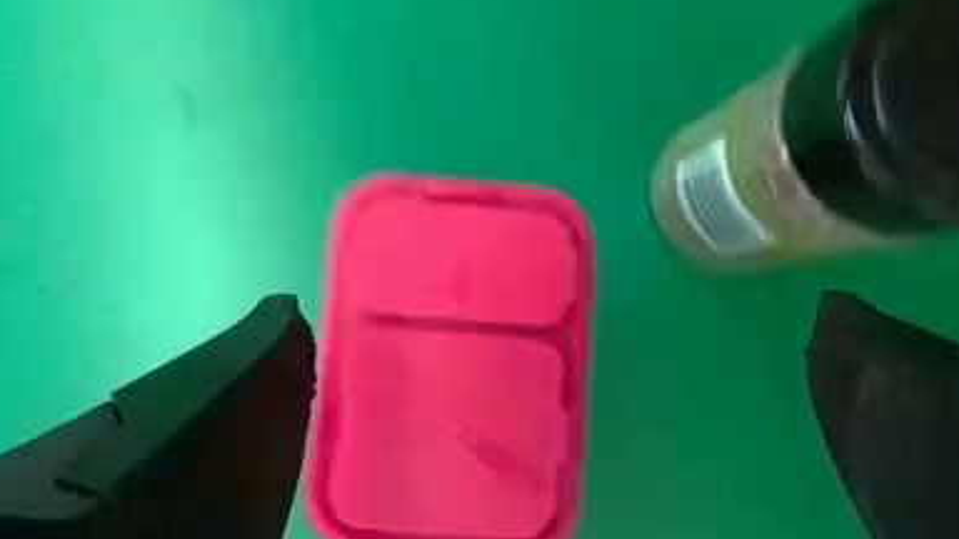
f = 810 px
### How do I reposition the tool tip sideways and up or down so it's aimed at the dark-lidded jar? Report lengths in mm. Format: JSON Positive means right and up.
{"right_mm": 55, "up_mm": 22}

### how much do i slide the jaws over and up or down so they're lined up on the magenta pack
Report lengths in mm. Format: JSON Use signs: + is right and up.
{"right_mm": -17, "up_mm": -19}

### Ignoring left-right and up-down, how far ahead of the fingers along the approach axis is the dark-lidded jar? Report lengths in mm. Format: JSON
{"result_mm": 34}

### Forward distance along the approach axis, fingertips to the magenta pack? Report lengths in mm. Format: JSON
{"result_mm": 24}

